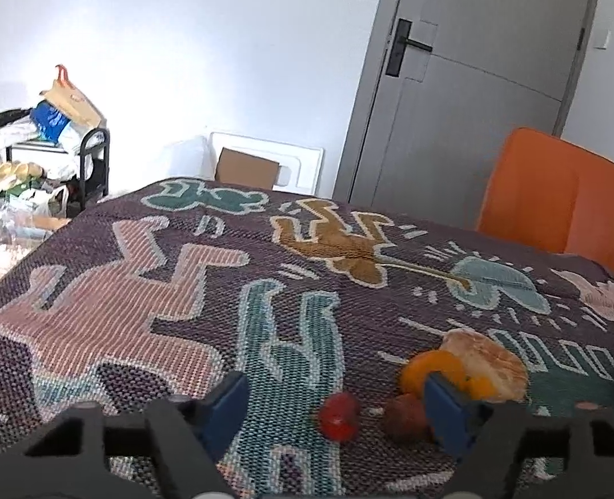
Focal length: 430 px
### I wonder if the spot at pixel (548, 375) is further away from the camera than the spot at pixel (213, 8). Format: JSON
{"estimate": false}

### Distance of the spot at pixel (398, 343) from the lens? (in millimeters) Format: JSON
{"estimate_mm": 279}

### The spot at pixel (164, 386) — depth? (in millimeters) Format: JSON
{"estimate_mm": 204}

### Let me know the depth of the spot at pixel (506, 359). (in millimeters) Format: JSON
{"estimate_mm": 257}

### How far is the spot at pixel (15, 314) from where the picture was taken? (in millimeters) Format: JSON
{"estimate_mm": 222}

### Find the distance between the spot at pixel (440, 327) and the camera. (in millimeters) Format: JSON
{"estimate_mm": 303}

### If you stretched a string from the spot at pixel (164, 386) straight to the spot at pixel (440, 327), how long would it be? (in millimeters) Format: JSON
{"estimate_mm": 201}

